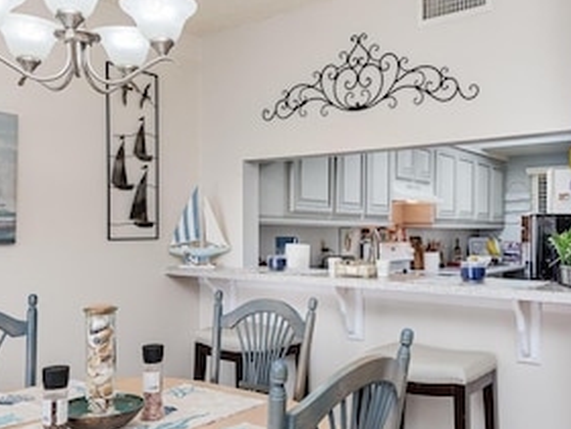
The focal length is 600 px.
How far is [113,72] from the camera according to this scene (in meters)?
3.24

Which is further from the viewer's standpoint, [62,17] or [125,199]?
[125,199]

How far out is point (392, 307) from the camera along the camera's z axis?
9.25ft

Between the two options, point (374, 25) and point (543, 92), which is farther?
point (374, 25)

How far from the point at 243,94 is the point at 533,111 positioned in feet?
5.44

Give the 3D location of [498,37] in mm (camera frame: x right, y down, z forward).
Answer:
(903, -739, 2509)

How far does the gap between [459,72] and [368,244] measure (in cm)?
103

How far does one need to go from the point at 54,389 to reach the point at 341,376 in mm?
763

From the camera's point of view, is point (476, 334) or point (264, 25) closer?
point (476, 334)

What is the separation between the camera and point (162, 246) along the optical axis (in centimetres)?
346

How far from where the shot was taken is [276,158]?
3335 millimetres

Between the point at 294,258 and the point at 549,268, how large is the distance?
124cm

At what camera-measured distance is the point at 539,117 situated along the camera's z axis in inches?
93.7

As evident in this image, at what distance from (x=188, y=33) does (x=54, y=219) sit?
1353 mm

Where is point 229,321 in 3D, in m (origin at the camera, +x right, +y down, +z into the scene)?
(-0.21, 0.43, 2.40)

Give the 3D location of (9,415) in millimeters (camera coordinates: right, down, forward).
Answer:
(-801, 591, 1814)

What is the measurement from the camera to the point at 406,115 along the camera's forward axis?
9.14ft

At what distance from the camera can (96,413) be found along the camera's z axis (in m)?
1.61

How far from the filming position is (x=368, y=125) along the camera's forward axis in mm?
2920

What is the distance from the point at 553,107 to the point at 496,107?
236 millimetres

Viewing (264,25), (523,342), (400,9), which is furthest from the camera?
(264,25)

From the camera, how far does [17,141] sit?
285 centimetres

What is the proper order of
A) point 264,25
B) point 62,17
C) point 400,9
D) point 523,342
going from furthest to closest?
point 264,25
point 400,9
point 523,342
point 62,17
